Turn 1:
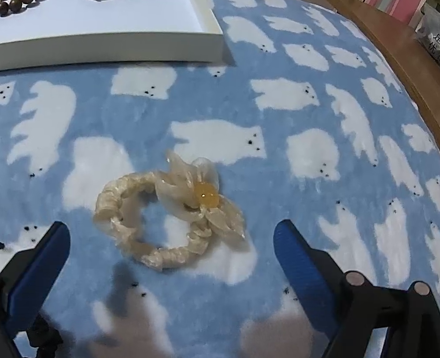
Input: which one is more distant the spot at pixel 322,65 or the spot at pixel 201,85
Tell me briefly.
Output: Looks like the spot at pixel 322,65.
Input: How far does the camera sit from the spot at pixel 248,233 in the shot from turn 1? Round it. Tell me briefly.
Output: About 18 cm from the camera.
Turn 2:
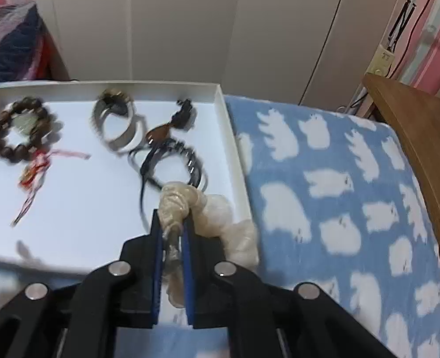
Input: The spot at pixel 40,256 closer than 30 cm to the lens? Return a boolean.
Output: True
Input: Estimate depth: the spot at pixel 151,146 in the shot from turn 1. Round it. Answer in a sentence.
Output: The depth is 19 cm.
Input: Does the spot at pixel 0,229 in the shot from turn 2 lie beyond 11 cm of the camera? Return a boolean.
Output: True
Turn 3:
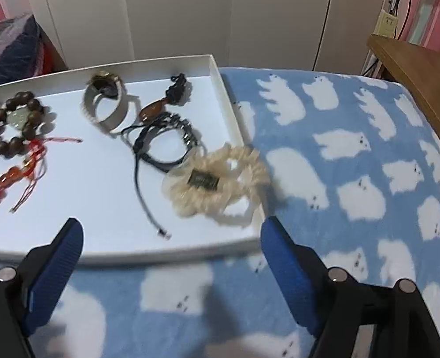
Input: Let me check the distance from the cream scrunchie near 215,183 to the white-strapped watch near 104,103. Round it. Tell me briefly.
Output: Close to 18 cm.
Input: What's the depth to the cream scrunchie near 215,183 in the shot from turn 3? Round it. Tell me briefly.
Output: Roughly 23 cm.
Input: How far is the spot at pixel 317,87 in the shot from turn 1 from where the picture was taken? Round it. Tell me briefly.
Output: 27 cm or so.
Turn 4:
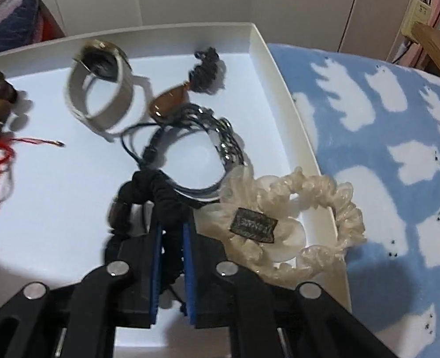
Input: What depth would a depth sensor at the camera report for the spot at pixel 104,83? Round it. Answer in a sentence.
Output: Its depth is about 21 cm.
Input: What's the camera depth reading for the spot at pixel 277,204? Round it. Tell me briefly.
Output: 14 cm from the camera.
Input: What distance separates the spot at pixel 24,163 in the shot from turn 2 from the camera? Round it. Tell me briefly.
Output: 26 cm from the camera.
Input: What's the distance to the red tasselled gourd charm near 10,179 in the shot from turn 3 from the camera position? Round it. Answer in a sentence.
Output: The red tasselled gourd charm near 10,179 in the shot from turn 3 sits about 23 cm away.
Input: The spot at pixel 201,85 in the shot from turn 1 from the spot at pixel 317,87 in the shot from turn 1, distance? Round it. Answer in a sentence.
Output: I'd say 13 cm.
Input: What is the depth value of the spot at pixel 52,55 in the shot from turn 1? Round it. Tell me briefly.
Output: 19 cm from the camera.
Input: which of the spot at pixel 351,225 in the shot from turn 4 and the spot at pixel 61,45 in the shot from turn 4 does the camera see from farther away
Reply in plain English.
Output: Farther: the spot at pixel 61,45 in the shot from turn 4
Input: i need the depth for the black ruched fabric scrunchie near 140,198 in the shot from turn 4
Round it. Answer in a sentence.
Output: I'd estimate 13 cm.
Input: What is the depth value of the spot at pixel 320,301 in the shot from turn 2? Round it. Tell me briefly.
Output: Approximately 7 cm.
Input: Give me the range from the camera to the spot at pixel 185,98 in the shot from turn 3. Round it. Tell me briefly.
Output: About 32 cm.
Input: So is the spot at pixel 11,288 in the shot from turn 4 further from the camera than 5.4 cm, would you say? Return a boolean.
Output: True
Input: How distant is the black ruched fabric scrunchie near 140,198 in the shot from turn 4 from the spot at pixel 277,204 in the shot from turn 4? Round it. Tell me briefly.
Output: 7 cm or so.
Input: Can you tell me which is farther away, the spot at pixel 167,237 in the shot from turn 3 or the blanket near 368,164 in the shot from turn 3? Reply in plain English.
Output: Looks like the blanket near 368,164 in the shot from turn 3.
